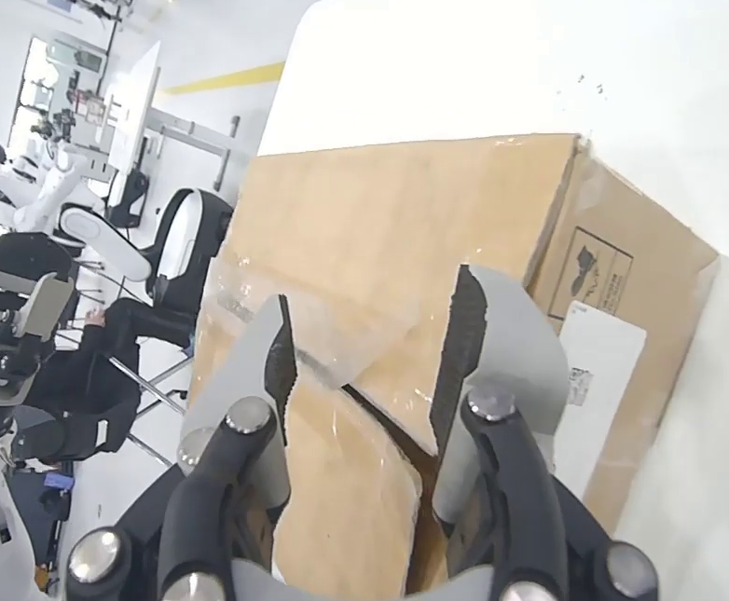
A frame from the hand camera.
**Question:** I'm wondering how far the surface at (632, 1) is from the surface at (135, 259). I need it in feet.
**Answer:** approx. 7.4ft

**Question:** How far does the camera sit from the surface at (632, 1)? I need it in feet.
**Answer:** approx. 1.0ft

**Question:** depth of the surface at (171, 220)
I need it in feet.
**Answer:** approx. 7.3ft

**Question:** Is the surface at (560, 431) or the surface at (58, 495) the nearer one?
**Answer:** the surface at (560, 431)

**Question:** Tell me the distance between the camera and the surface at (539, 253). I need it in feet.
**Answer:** approx. 0.5ft

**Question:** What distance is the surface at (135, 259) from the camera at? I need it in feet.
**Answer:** approx. 7.0ft

